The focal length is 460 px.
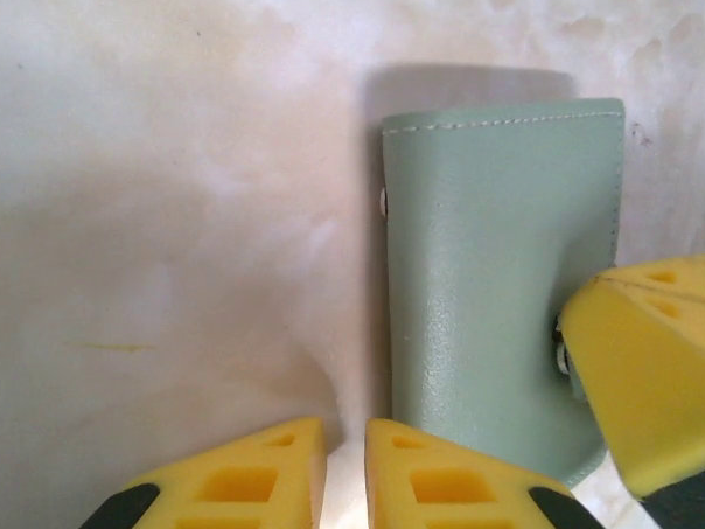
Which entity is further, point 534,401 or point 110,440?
point 534,401

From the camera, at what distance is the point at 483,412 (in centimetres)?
10.2

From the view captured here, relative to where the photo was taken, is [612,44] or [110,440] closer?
[110,440]

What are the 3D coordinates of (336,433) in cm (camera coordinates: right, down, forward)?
(-0.3, 3.6, 9.7)

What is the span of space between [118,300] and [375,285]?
1.95 inches

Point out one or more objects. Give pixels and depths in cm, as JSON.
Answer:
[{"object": "table", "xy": [149, 221], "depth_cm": 6.9}]

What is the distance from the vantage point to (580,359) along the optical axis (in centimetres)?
10.2

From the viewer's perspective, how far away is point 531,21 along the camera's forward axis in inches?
4.48

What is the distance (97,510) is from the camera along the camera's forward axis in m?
0.056

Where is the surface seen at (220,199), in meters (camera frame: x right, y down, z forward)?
(-0.022, -0.011, 0.074)

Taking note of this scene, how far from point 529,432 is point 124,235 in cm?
10.2

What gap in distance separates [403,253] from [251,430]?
4.3 cm

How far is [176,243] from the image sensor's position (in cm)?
7.1

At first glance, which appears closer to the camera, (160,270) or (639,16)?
(160,270)

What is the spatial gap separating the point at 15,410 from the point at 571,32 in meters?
0.148

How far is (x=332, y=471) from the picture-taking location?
0.097m

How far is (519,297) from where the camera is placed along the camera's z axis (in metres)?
0.102

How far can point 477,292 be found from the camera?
9.4 centimetres
